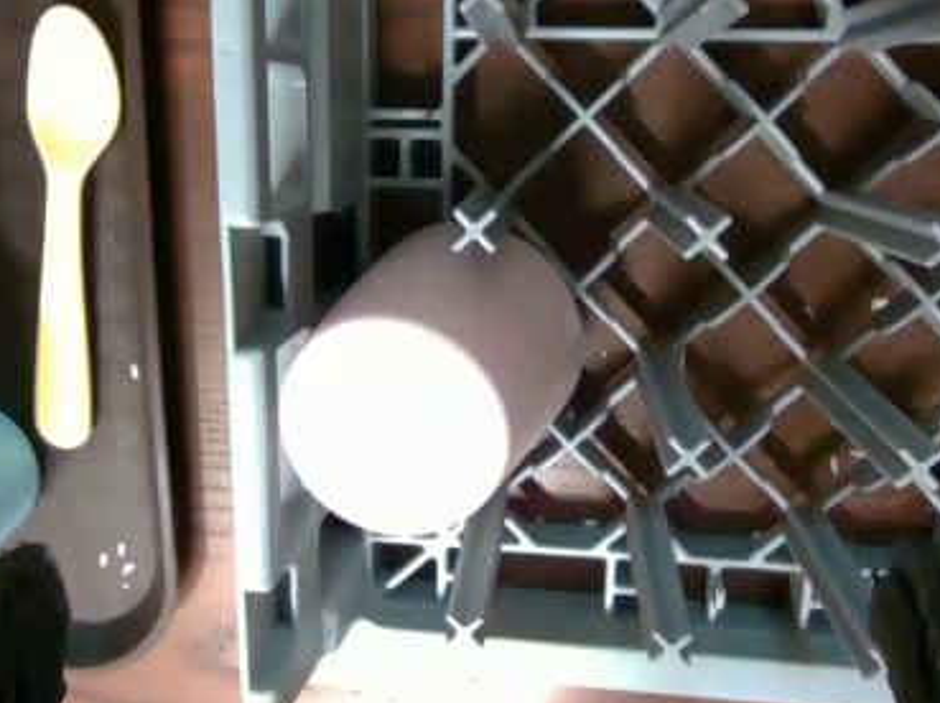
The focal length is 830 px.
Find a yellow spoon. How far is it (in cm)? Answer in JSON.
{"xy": [70, 62], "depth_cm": 27.5}
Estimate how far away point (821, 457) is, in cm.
28.8
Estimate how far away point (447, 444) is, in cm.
19.0
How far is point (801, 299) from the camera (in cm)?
27.5
